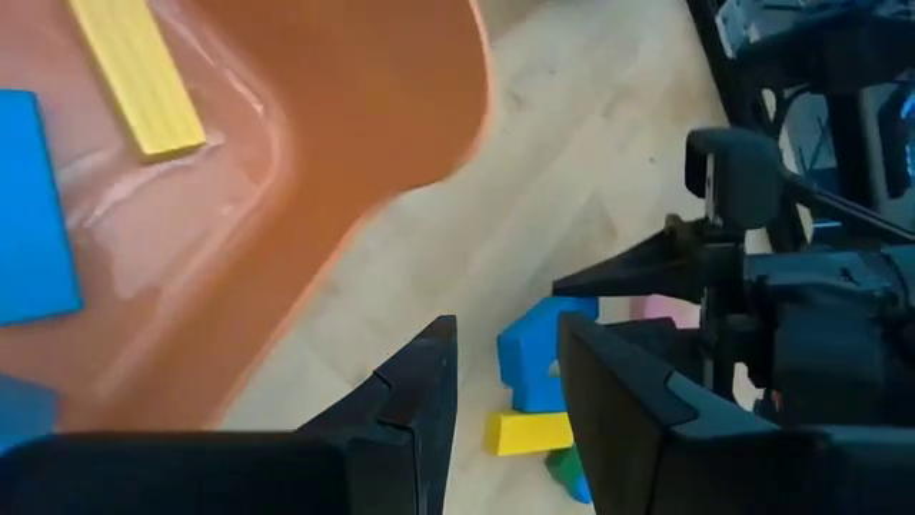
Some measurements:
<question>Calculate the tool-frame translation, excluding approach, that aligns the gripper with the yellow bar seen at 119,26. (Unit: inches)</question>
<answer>To line the gripper up with the yellow bar seen at 119,26 in its own frame, it should move 5.4 in left and 3.1 in up.</answer>
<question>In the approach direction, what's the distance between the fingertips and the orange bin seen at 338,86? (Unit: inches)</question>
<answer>The forward distance from the fingertips along the gripper's axis to the orange bin seen at 338,86 is 4.0 in.</answer>
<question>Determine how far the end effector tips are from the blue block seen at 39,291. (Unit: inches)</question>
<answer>Distance from the claw tips to the blue block seen at 39,291 is estimated at 6.1 in.</answer>
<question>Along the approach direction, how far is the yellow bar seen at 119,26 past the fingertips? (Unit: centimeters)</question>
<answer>Along where the gripper points, the separation between its tips and the yellow bar seen at 119,26 is 9.1 cm.</answer>
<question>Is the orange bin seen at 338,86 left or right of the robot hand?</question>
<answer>Relative to the end effector, the orange bin seen at 338,86 falls on the left.</answer>
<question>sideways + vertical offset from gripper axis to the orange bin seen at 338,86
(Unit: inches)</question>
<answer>In the gripper frame, pointing the fingers straight at the orange bin seen at 338,86 calls for a shift of 2.4 in left and 2.3 in up.</answer>
